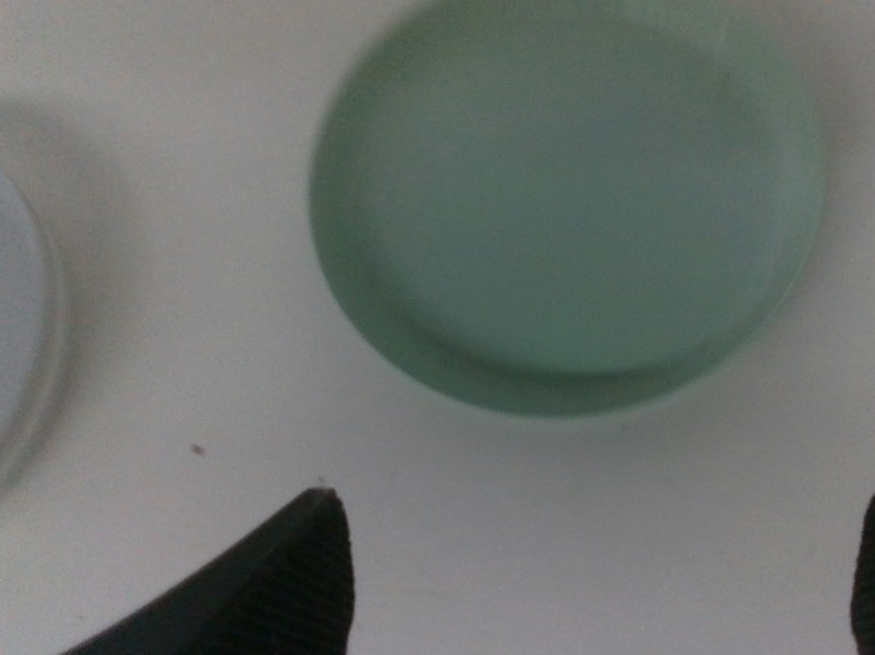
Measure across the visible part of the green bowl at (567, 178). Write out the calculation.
True size ≈ 18.6 cm
Edge pixels: (312, 207), (820, 207)
Apparent size = 820 - 312 = 508 px
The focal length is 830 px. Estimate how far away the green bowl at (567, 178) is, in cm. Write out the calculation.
Distance = focal length · true size / apparent size = 830 · 18.6 / 508 = 30.4 cm
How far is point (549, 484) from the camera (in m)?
0.296
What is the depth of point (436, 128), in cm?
33.9
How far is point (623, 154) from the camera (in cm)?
32.6
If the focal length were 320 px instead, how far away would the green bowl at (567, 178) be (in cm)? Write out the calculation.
Distance = focal length · true size / apparent size = 320 · 18.6 / 508 = 11.7 cm
